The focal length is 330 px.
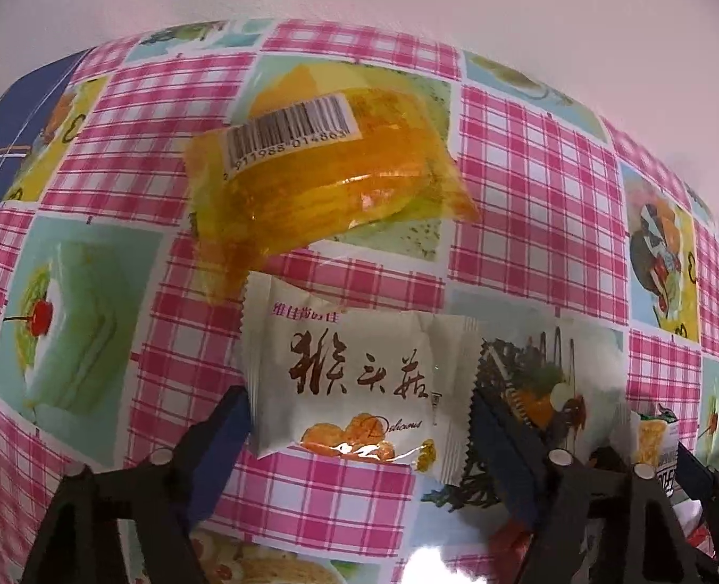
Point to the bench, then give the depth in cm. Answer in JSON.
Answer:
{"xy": [545, 206], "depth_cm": 13.4}

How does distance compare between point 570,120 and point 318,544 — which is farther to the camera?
point 570,120

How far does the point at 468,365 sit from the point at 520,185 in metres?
0.091

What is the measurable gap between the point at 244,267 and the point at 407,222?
0.212 feet

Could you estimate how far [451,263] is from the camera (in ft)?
0.411

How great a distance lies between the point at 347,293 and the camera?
11.9 cm

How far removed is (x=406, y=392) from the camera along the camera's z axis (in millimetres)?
96

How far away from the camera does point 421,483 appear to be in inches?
4.02

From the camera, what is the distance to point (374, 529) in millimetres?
96

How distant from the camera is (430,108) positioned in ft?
0.455

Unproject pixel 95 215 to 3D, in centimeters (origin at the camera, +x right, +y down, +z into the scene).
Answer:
(-12.9, -3.9, 11.8)

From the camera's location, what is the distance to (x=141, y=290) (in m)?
0.111

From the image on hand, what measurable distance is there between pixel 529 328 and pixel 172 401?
14.4cm

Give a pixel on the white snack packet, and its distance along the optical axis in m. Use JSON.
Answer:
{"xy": [354, 392], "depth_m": 0.094}

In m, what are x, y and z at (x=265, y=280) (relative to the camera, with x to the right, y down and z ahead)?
(-0.030, -0.004, 0.101)

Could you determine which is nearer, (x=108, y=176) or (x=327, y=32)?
(x=108, y=176)

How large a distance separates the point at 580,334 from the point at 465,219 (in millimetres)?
75

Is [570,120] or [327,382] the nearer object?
[327,382]

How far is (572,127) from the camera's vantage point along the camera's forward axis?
0.147 meters
